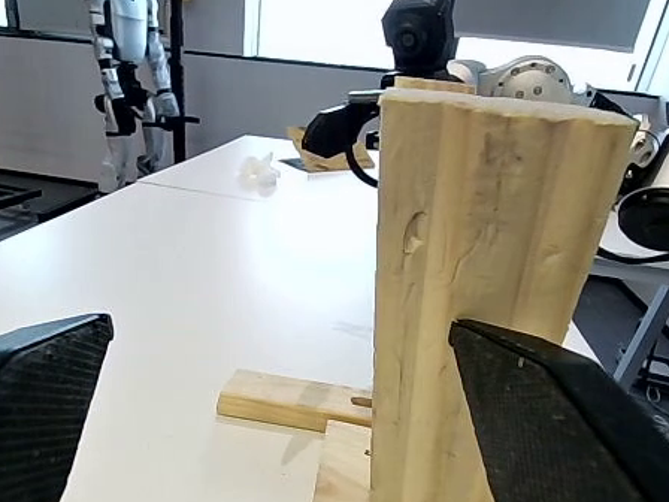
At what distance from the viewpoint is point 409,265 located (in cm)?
11.4

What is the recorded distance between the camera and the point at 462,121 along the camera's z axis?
0.331 ft

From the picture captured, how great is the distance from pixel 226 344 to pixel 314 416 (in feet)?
0.41

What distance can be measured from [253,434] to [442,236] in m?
0.24

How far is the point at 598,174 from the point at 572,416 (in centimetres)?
5.9

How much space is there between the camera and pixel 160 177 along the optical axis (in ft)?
2.86

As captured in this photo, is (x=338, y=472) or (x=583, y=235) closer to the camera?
(x=583, y=235)

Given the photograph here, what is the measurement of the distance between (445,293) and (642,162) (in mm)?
354

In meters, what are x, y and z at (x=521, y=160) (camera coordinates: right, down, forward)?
(0.039, -0.019, 0.101)

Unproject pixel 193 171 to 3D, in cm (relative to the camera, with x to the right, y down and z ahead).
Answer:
(-30.0, -16.8, 95.4)

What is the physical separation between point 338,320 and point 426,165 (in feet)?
1.21

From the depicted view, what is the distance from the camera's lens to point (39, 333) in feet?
0.23

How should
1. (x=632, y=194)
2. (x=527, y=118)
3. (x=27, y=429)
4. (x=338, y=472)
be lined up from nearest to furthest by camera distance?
(x=27, y=429) → (x=527, y=118) → (x=338, y=472) → (x=632, y=194)

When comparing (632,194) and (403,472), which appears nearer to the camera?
(403,472)

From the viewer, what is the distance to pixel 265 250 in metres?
0.61

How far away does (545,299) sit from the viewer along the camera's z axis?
4.44 inches

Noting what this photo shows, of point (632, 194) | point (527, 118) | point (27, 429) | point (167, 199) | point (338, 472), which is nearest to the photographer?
point (27, 429)

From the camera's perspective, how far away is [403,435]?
0.434ft

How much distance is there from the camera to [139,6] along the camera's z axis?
6.388ft

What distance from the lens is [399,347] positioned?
12.3cm

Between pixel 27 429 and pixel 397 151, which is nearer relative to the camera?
pixel 27 429

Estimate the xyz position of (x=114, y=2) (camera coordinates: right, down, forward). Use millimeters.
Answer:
(-899, -1008, 1873)

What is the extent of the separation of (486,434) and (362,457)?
0.22 metres
